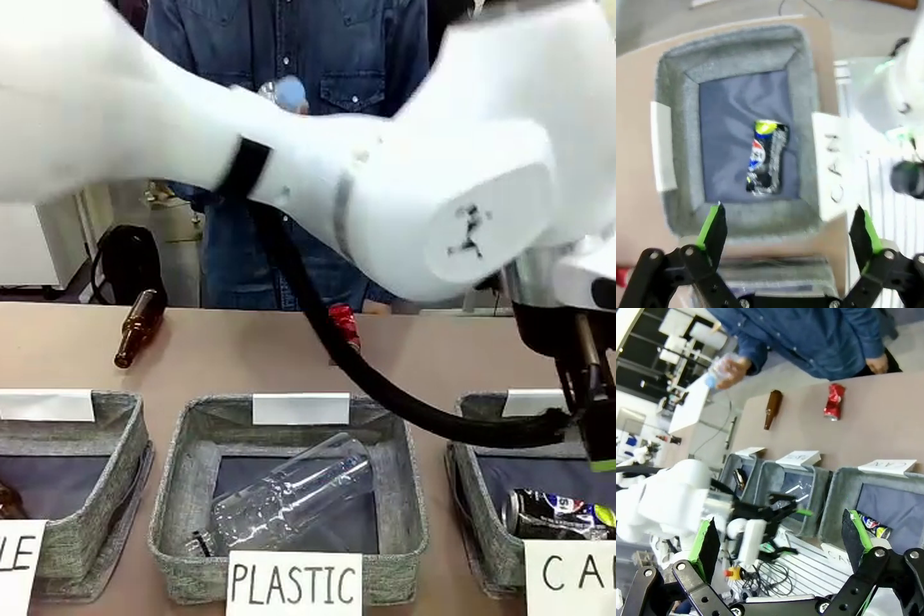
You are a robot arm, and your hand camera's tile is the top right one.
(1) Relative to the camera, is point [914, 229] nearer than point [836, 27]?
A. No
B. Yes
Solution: B
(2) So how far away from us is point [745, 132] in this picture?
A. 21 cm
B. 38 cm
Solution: B
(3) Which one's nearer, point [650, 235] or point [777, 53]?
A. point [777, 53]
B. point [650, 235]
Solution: A
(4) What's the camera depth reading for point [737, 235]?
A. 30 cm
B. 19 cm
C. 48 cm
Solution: A
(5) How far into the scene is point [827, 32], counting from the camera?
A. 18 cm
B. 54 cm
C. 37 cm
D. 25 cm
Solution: C
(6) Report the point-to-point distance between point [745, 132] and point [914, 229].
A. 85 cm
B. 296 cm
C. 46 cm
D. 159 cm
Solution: C
